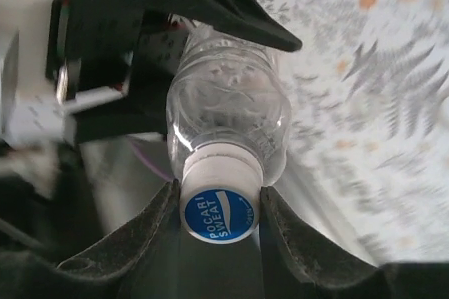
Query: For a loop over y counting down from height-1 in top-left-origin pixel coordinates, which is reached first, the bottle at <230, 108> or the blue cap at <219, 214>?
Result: the blue cap
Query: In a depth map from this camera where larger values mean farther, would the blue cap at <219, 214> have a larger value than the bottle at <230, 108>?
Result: no
